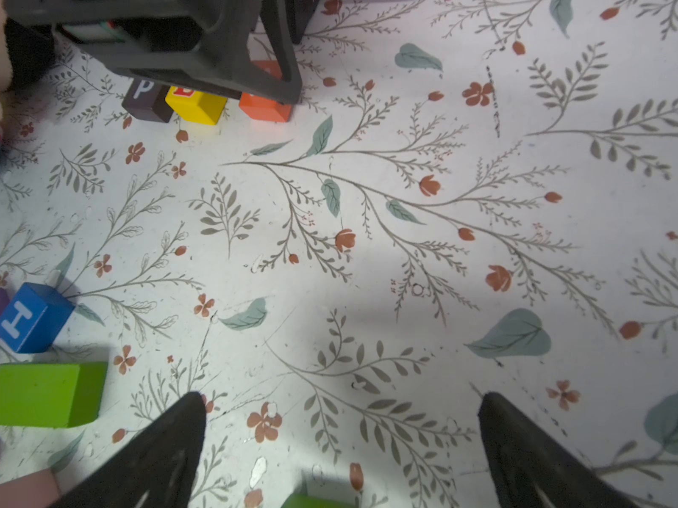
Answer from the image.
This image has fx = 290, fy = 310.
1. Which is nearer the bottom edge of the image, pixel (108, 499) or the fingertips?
Pixel (108, 499).
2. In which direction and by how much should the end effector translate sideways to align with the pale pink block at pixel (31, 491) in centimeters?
16 centimeters to the left.
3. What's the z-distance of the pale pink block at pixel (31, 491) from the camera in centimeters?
14 centimeters.
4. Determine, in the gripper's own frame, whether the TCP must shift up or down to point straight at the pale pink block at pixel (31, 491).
Down.
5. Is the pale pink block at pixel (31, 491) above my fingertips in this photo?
No.
